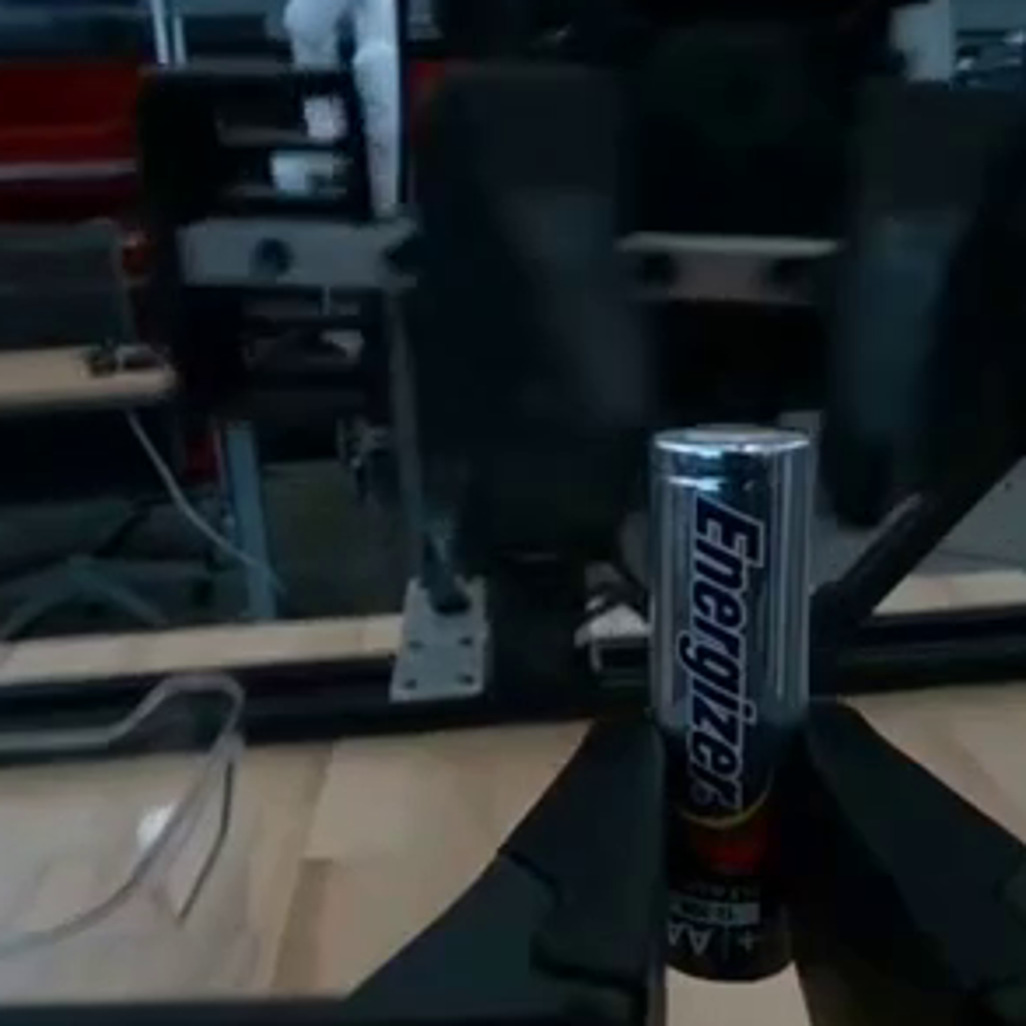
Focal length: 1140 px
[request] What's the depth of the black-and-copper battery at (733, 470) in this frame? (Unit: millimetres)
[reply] Its depth is about 92 mm.
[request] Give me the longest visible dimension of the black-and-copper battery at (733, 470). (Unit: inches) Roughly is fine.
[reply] My estimate is 2 in.
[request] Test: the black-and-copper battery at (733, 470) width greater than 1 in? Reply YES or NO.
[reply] NO
